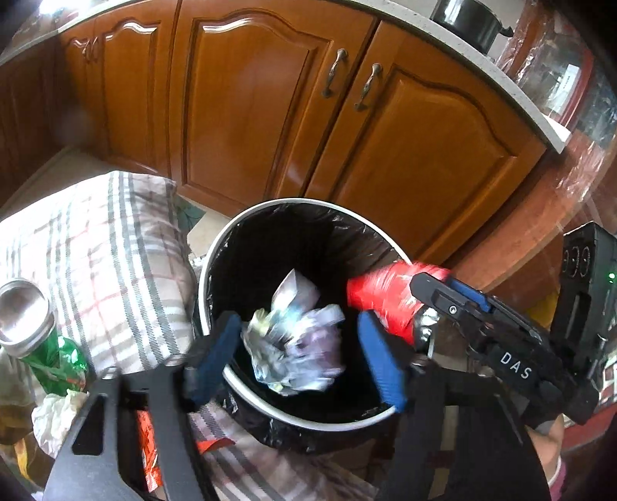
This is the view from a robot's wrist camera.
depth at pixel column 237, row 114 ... 494 millimeters
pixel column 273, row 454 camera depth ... 113 millimeters
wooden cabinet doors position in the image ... column 246, row 100
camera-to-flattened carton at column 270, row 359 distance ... Flattened carton not visible
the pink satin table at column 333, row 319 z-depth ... Pink satin table not found
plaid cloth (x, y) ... column 108, row 251
